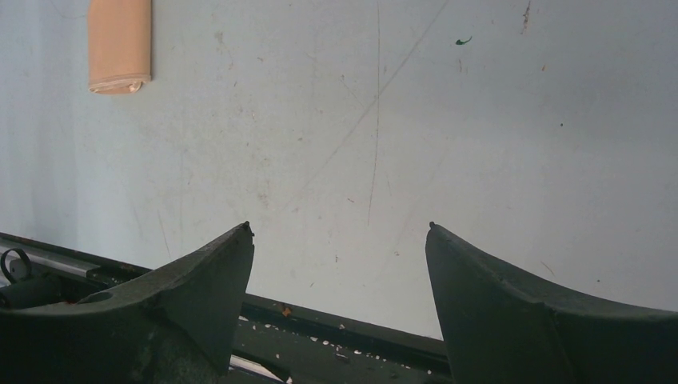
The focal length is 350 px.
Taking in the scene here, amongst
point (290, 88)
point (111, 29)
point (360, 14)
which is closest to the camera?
point (360, 14)

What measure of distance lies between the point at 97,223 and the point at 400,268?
39.9 centimetres

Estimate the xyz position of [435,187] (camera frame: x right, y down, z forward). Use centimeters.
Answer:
(7.8, -0.4, 29.0)

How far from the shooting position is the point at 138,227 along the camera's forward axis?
0.42m

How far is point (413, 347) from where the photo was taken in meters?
0.31

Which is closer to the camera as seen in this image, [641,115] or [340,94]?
[641,115]

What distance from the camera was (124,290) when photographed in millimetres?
80

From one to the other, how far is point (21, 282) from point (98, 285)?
0.12 m

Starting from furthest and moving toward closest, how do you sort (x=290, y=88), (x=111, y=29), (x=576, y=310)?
(x=111, y=29) > (x=290, y=88) > (x=576, y=310)

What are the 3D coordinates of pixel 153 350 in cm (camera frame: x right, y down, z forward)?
(-3.9, 3.3, 7.1)

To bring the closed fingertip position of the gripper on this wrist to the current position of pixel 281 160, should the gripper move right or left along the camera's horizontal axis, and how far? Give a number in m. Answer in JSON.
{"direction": "left", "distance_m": 0.059}

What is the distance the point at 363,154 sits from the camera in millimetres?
310

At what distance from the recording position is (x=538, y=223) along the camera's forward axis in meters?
0.26

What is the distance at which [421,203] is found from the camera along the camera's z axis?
295mm

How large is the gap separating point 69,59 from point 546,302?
0.57m

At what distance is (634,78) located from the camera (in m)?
0.23

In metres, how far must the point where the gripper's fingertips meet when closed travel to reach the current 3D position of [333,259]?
0.19

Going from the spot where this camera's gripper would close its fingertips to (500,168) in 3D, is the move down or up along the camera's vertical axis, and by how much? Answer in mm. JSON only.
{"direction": "up", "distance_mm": 36}

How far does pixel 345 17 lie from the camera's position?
304 millimetres

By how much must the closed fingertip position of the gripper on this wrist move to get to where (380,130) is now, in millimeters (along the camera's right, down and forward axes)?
(36, -71, 153)

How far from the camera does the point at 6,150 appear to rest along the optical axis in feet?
1.66

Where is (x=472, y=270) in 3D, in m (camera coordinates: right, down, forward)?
(0.037, 0.022, 0.097)

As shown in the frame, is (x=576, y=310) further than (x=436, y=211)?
No

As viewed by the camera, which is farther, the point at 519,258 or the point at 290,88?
the point at 290,88

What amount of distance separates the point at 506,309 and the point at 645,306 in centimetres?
25.2

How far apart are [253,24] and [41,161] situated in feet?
1.26

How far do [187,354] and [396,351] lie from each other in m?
0.27
